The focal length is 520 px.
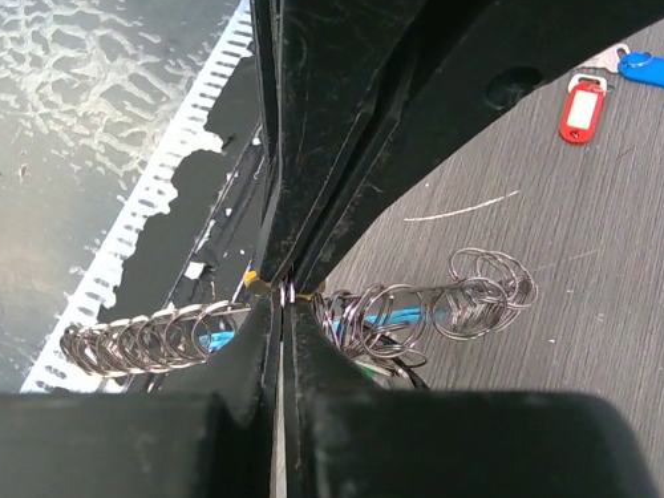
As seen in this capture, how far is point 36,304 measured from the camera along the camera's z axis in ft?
1.151

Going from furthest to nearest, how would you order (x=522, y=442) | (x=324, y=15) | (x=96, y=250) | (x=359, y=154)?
(x=96, y=250)
(x=359, y=154)
(x=324, y=15)
(x=522, y=442)

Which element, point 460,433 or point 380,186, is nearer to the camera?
point 460,433

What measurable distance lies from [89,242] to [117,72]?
151mm

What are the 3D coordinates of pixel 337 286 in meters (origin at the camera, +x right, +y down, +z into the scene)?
(0.003, 0.024, 0.346)

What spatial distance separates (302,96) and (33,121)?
1.333 feet

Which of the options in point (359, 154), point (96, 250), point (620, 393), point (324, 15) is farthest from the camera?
point (96, 250)

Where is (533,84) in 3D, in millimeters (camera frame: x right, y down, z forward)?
(30, -25, 81)

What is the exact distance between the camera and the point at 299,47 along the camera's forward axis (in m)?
0.076

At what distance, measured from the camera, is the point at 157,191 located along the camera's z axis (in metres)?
0.377

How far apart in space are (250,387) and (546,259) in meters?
0.305

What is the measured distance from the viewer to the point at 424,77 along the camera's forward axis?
8.1 cm

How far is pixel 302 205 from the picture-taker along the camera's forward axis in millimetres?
110

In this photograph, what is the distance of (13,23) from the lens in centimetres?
44.4

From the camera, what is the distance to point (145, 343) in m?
0.166

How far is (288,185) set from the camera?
4.12 inches

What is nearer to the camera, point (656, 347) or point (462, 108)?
point (462, 108)

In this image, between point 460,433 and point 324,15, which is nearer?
point 460,433

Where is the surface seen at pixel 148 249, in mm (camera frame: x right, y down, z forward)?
(-130, 0, 361)

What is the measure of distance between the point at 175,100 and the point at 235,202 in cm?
10.5

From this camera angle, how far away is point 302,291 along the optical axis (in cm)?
13.6

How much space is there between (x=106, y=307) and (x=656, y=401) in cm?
34.6

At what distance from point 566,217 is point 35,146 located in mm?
398
